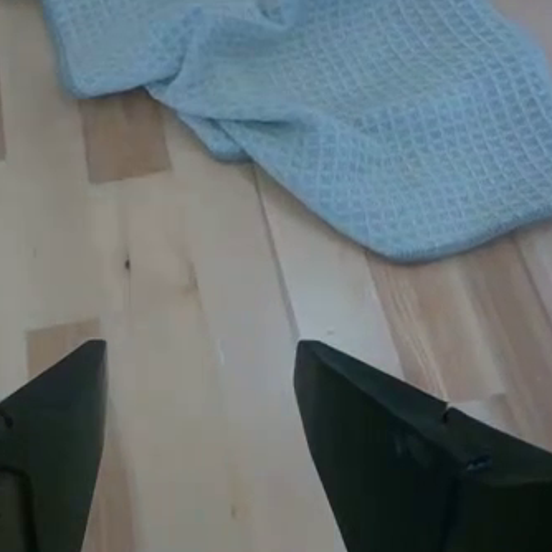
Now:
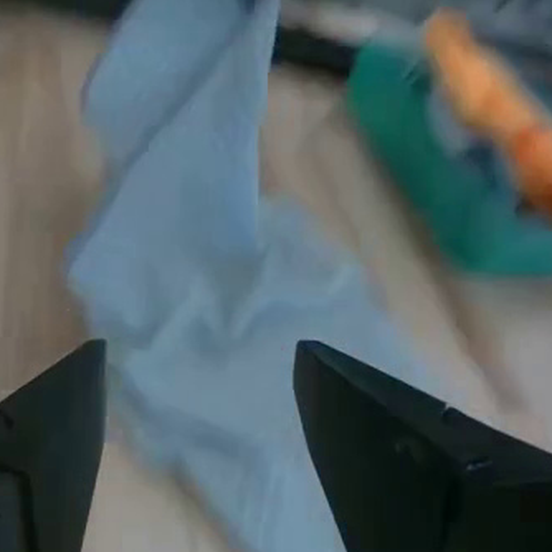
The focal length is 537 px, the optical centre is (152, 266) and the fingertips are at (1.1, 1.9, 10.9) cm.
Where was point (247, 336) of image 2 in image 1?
[301, 23]
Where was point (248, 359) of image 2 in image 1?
[311, 48]
